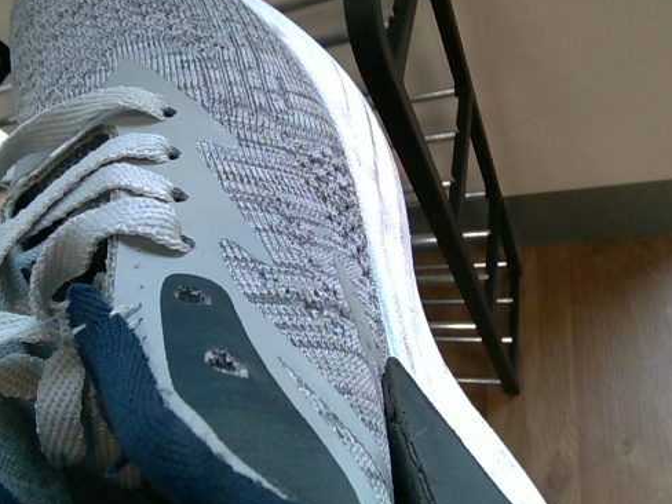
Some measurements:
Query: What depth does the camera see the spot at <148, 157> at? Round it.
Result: 9 centimeters
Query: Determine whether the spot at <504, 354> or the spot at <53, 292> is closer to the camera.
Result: the spot at <53, 292>
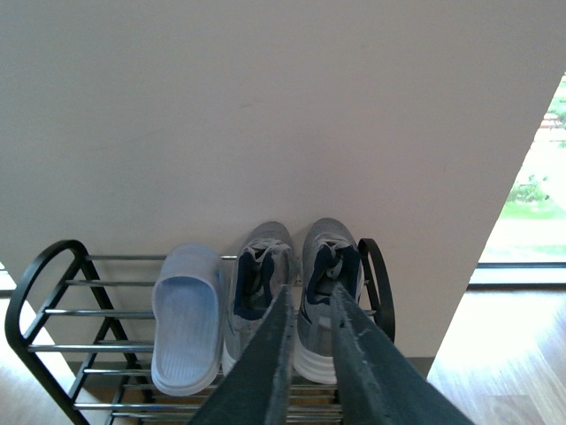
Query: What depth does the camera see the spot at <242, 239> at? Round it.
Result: 63 centimeters
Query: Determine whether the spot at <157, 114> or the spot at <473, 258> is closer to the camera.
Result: the spot at <157, 114>
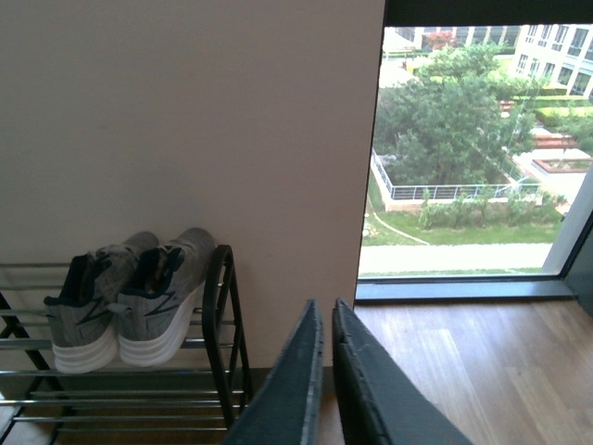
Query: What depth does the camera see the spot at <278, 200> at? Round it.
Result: 63 centimeters
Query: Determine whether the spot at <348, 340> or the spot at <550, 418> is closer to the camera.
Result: the spot at <348, 340>
